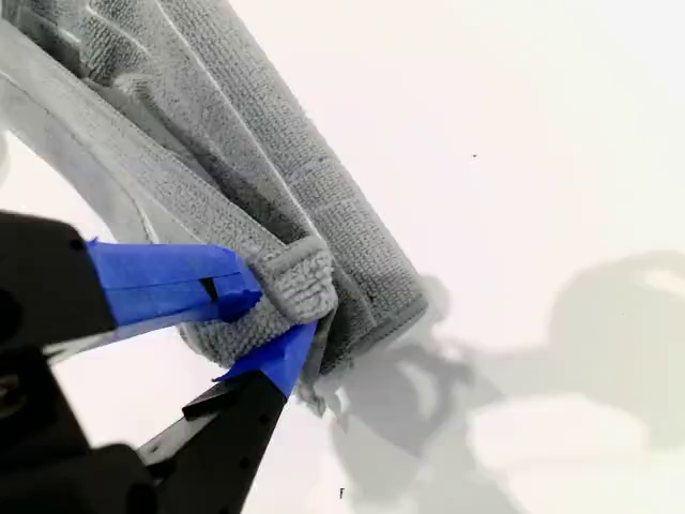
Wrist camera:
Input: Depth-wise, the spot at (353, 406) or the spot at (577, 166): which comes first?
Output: The spot at (577, 166)
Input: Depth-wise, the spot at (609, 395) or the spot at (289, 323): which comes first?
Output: The spot at (289, 323)
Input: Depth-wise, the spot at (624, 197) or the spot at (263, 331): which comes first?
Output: The spot at (263, 331)
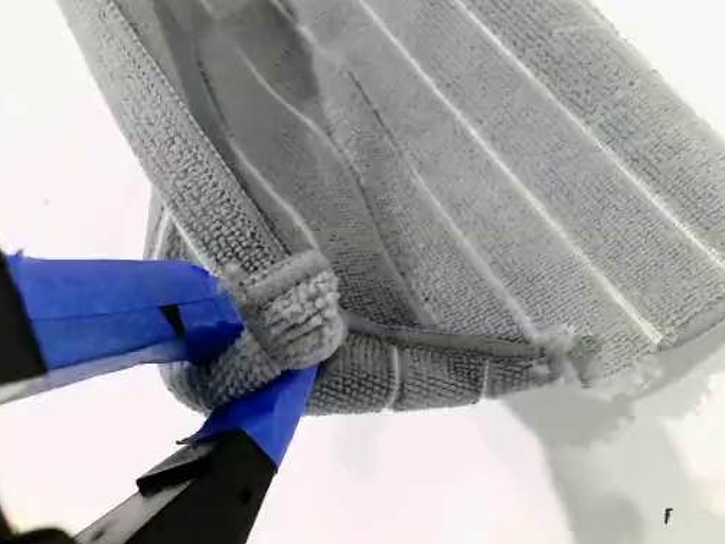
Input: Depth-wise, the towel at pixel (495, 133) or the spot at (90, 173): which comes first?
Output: The towel at pixel (495, 133)
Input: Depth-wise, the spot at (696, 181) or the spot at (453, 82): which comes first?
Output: The spot at (696, 181)
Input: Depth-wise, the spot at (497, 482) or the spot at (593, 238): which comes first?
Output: The spot at (593, 238)
